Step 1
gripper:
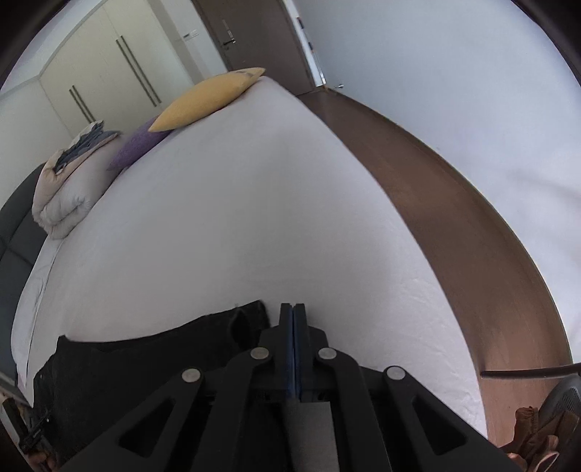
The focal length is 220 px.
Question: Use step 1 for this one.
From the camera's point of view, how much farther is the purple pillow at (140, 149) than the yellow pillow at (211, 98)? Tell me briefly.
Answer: About 12.0 cm further away.

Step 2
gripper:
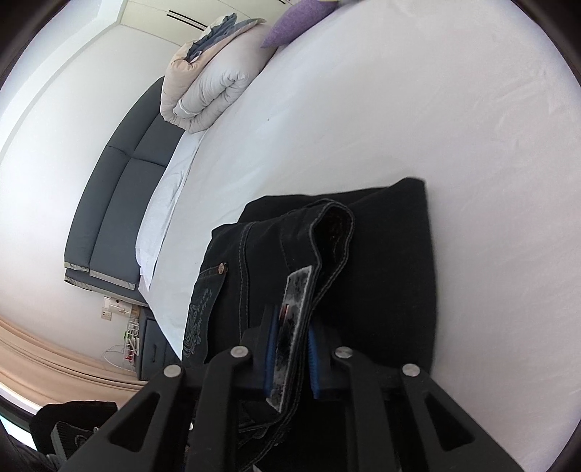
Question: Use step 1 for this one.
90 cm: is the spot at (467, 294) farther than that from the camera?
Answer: No

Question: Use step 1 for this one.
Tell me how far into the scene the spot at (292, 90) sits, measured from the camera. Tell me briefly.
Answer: 208.6 cm from the camera.

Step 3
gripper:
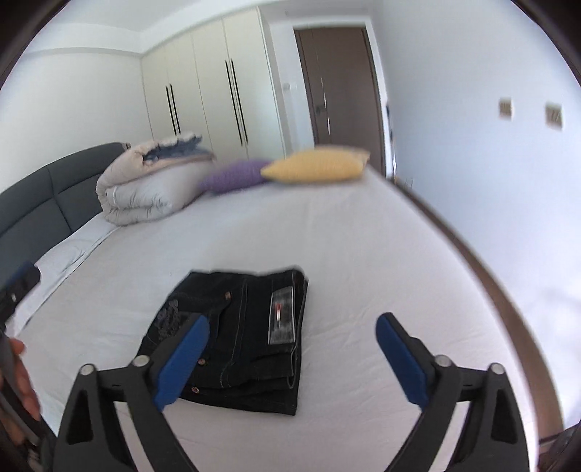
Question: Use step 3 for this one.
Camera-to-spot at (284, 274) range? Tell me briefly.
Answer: 32.3 cm.

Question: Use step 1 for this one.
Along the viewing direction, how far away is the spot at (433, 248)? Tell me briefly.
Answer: It's about 73.2 cm away.

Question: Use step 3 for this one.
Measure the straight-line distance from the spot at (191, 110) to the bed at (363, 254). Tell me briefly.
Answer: Approximately 223.7 cm.

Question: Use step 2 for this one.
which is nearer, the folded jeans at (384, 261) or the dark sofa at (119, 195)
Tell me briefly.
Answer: Going with the folded jeans.

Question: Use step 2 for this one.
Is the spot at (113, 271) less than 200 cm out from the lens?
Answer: Yes

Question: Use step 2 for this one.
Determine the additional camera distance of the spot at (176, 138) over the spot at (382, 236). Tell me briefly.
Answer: The gap is 124.7 cm.

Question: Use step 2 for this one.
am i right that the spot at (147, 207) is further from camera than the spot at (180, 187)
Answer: Yes

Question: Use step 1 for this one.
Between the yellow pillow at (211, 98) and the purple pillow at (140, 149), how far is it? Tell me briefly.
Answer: It's about 39.3 cm.

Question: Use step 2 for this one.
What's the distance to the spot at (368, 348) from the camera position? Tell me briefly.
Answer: Estimated at 11.6 cm.

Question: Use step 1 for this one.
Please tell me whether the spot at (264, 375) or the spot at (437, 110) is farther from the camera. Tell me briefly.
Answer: That would be the spot at (437, 110).

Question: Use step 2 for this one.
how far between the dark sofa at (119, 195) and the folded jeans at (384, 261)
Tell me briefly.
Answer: I'd say 168.8 cm.

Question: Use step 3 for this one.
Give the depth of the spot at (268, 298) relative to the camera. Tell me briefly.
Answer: 30.5 cm or so.

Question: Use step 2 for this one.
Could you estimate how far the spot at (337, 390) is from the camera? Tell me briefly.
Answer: Approximately 6.5 cm.

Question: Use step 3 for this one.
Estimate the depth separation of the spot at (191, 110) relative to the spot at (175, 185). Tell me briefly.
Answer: Approximately 77.2 cm.

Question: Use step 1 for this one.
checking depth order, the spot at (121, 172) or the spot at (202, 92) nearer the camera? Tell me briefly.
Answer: I'd say the spot at (202, 92).

